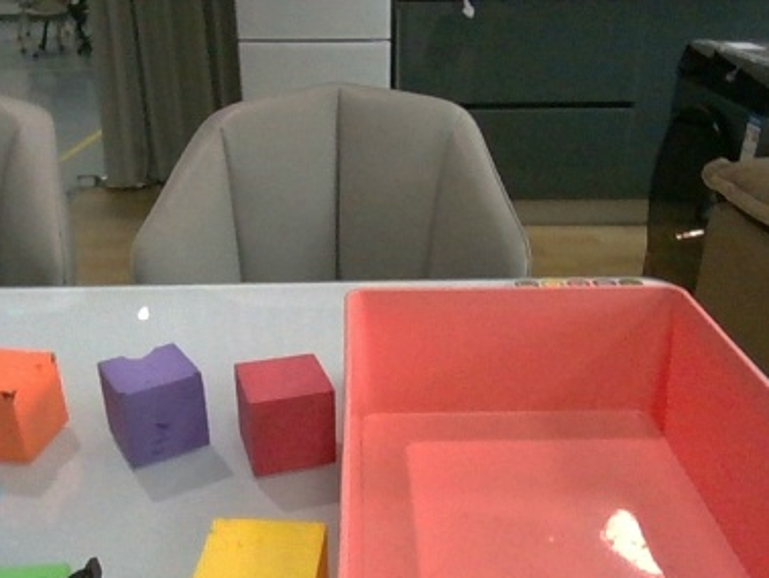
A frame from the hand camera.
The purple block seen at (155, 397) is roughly 2.8 inches across.
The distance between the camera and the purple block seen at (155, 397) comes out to 22.1 inches.
